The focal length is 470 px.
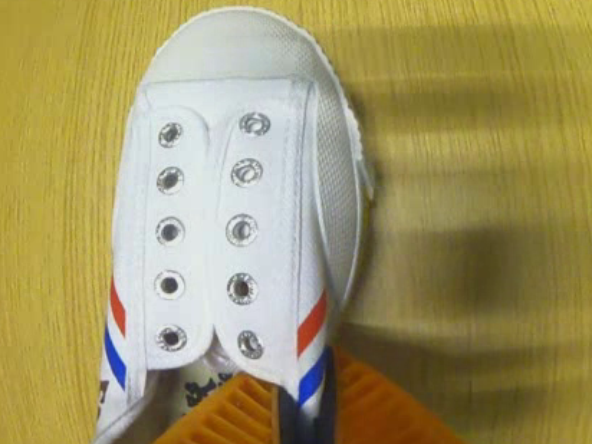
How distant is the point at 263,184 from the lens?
128 millimetres

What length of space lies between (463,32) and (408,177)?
3.34 inches

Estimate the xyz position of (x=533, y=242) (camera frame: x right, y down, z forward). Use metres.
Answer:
(0.098, 0.012, 0.178)

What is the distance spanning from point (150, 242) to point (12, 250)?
6.05 inches

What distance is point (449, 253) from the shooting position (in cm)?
18.5

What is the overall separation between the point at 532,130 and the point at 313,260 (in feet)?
0.414

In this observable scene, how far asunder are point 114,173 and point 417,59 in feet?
0.519

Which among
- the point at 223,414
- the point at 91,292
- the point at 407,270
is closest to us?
the point at 223,414

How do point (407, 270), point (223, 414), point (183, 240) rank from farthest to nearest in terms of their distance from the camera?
point (407, 270), point (183, 240), point (223, 414)

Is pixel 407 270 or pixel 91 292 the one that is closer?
pixel 407 270

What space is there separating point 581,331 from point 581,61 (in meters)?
0.141

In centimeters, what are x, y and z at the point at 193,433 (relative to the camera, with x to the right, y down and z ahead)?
(-2.4, 5.8, 9.9)

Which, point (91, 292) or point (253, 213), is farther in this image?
point (91, 292)

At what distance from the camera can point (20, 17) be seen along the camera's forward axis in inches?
9.93

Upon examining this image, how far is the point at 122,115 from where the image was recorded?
22.4 cm

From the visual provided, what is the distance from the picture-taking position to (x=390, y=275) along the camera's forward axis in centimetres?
18.9

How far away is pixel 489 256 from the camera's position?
0.595 feet

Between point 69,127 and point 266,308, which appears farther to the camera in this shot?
point 69,127

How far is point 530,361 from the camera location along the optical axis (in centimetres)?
17.3

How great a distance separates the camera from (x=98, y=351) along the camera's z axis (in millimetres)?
214

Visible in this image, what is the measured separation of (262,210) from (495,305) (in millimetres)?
112

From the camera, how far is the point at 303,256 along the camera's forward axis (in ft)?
0.407

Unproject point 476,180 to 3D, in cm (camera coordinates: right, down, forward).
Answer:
(7.5, -1.9, 18.5)
